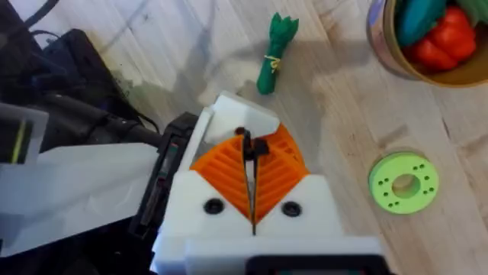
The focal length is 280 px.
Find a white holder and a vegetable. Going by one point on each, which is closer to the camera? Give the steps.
White holder: at (229, 111), depth ~ 21.5 cm
Vegetable: at (274, 46), depth ~ 35.0 cm
Compare the depths: 21.5 < 35.0
Answer: white holder
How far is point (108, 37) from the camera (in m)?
0.387
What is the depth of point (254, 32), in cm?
36.8
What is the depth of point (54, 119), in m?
0.217
